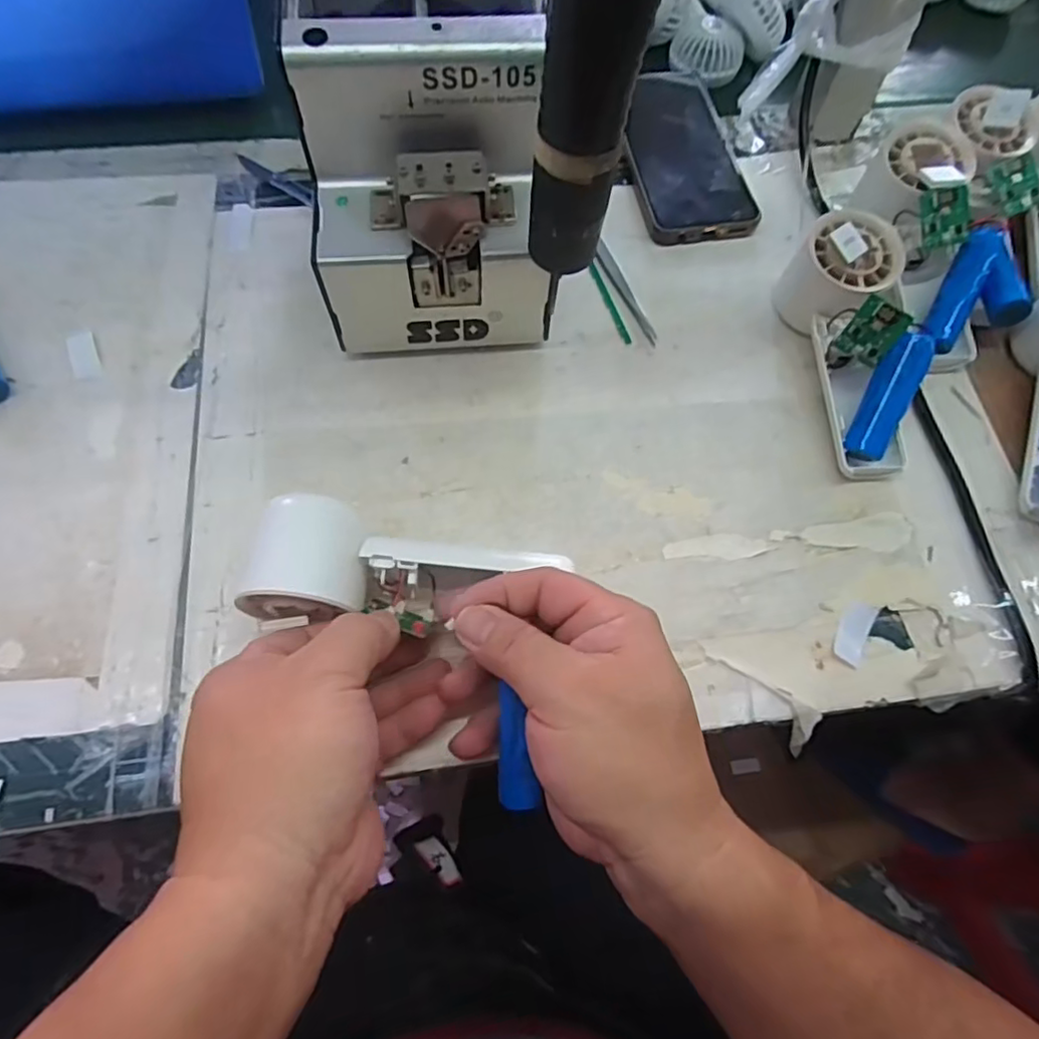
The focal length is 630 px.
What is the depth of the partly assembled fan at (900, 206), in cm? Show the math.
Edges: (934, 118), (934, 371)
Actual size across the view ~ 16.4 cm
Size in the image = 371 - 118 = 253 px
Depth = focal length * actual size / size in the image = 630 * 16.4 / 253 = 40.8 cm
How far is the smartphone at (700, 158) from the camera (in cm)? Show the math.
Edges: (655, 73), (711, 241)
Actual size across the view ~ 13.0 cm
Size in the image = sqrt((711 - 655)**2 + (241 - 73)**2) = 177 px
Depth = focal length * actual size / size in the image = 630 * 13.0 / 177 = 46.3 cm
